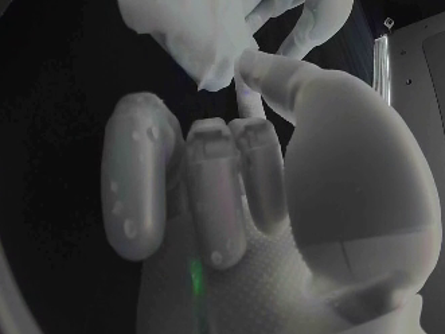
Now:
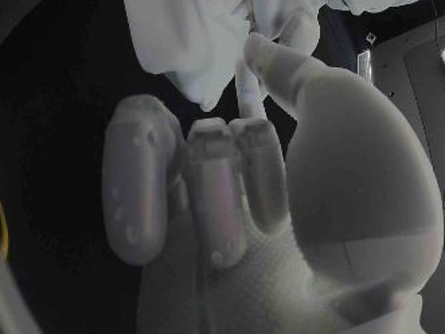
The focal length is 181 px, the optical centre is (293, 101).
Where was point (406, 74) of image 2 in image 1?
[425, 63]
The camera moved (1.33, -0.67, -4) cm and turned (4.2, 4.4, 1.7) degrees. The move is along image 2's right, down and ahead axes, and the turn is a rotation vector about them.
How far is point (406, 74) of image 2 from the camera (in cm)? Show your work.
Same point in image 1: (425, 63)
Lens distortion: too large to triangulate
Estimated depth ≈ 198.8 cm
